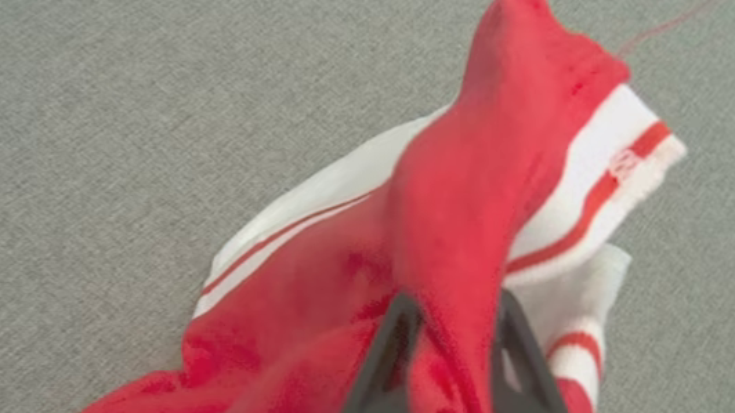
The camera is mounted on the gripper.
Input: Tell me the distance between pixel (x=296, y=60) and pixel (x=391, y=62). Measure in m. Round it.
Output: 0.04 m
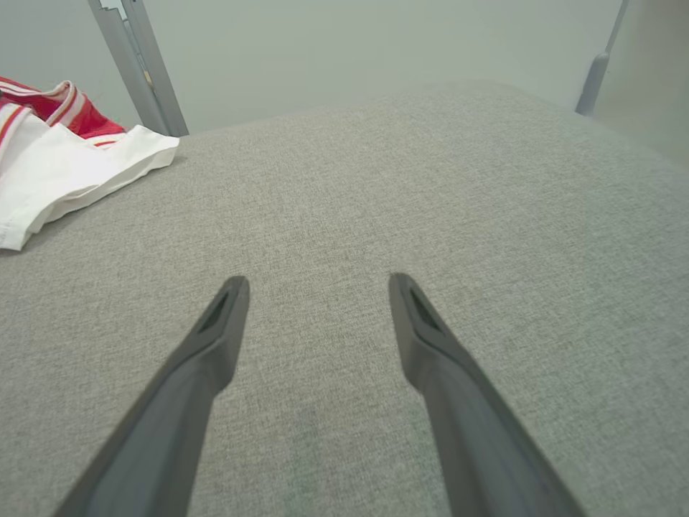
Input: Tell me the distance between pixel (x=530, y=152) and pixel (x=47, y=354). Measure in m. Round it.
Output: 0.35 m
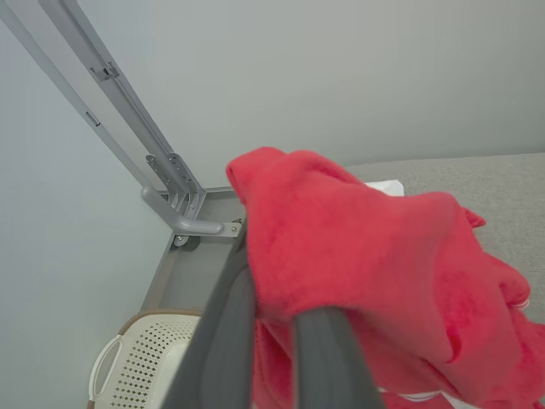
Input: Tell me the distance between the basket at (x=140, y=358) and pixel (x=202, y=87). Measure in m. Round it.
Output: 0.62 m
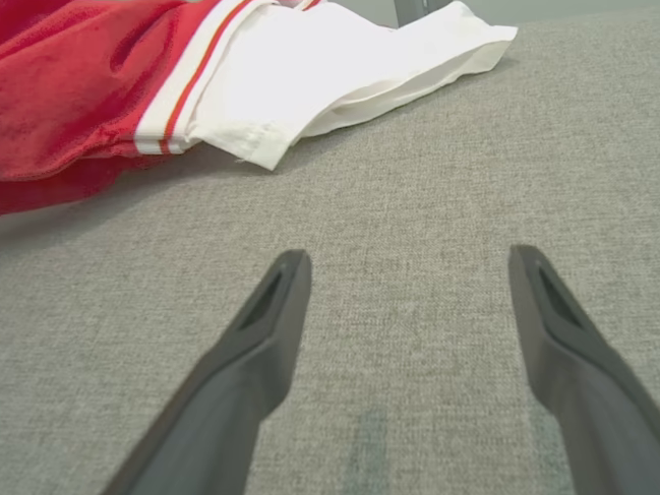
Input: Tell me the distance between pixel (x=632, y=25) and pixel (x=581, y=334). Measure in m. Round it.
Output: 0.28 m
